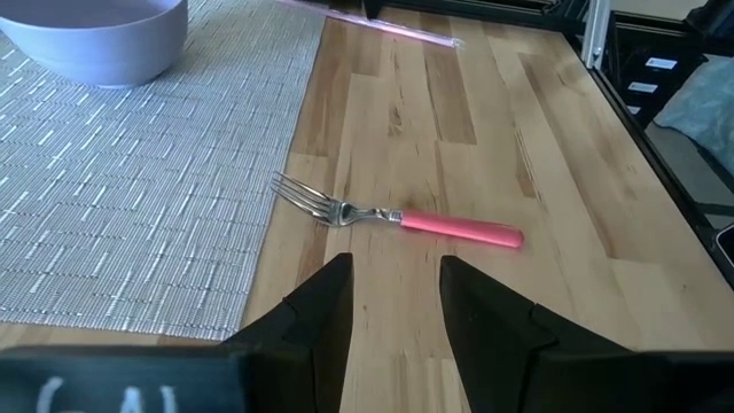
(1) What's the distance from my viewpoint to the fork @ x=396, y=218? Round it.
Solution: Approx. 29cm
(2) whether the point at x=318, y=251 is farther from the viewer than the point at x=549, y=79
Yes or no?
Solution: No
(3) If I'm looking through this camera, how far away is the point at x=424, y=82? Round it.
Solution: Approx. 43cm
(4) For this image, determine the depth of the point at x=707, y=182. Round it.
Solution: Approx. 183cm
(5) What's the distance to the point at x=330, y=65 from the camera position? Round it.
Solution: Approx. 43cm
